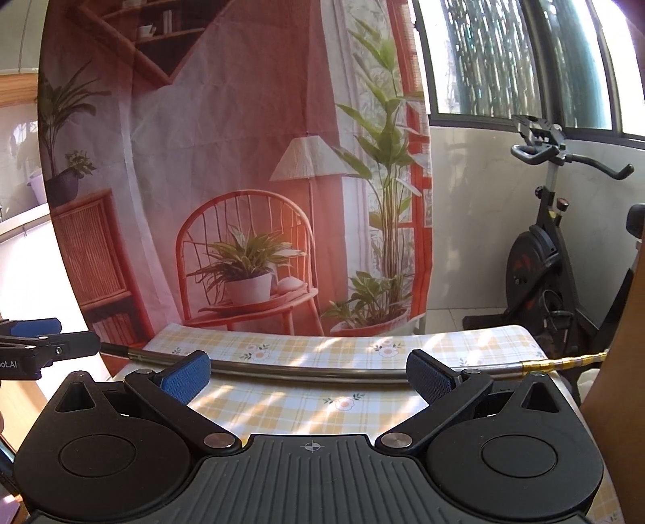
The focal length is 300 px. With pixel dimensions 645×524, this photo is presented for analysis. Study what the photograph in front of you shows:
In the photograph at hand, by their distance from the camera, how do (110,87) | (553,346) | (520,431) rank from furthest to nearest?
(553,346)
(110,87)
(520,431)

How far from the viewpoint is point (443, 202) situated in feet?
4.398

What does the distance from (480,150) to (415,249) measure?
2.281 feet

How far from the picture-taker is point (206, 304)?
843mm

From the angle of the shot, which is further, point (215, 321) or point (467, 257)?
point (467, 257)

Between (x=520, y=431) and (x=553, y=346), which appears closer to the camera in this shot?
(x=520, y=431)

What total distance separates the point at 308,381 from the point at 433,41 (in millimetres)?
1696

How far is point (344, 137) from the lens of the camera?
2.680 ft

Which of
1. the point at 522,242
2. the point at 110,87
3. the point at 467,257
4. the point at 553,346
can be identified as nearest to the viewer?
the point at 110,87

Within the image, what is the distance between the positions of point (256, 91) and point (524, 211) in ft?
4.490

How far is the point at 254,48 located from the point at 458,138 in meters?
1.046

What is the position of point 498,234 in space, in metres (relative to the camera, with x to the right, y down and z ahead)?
(0.980, -0.242, 1.318)

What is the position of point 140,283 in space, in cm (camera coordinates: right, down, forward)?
(-46.1, 0.5, 73.7)

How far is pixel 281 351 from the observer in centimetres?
62.8

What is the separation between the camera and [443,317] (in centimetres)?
149.7

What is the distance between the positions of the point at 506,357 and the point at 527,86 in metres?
1.585

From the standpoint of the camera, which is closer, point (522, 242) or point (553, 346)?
point (553, 346)

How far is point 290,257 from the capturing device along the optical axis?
2.917 feet

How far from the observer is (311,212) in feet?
2.834

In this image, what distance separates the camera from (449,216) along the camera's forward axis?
1359mm

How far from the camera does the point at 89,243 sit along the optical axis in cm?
63.5

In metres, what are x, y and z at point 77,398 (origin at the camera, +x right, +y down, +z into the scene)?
(-0.067, 0.034, 0.064)

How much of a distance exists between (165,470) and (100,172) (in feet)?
2.642
